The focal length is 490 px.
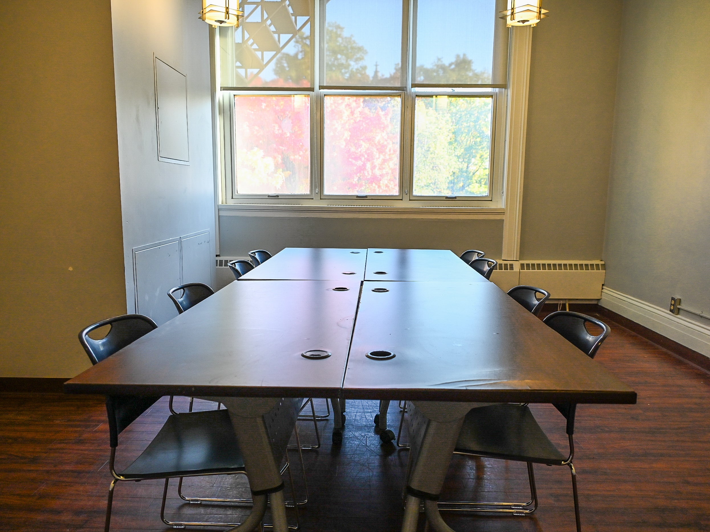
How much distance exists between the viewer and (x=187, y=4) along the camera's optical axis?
470cm

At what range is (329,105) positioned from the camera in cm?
582

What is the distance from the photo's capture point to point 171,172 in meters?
4.26

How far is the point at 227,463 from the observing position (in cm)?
164

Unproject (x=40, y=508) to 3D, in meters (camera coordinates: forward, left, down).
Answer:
(2.12, 1.35, 1.04)

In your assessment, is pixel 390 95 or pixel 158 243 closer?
pixel 158 243

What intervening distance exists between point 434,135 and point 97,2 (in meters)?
3.72

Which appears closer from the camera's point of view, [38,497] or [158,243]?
[38,497]

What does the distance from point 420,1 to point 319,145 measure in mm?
1964

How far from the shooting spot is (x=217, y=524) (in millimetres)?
2057

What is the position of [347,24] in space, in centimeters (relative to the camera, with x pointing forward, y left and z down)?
(565, 9, -276)

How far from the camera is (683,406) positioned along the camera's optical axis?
3.26 meters

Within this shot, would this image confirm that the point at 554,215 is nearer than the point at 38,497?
No

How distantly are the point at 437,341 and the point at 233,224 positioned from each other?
4.50 m

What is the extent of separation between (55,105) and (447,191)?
4.10 metres

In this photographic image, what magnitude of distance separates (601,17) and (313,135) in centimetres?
348

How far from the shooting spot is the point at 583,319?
210 centimetres

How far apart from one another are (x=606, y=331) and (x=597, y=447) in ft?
3.78

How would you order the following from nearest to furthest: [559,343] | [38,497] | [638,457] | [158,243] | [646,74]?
1. [559,343]
2. [38,497]
3. [638,457]
4. [158,243]
5. [646,74]

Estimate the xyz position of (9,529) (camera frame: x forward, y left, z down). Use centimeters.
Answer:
(198, 138, 106)

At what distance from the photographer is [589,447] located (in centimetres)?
272

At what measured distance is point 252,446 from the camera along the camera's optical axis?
1533 millimetres

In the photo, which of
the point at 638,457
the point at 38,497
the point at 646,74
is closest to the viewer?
the point at 38,497
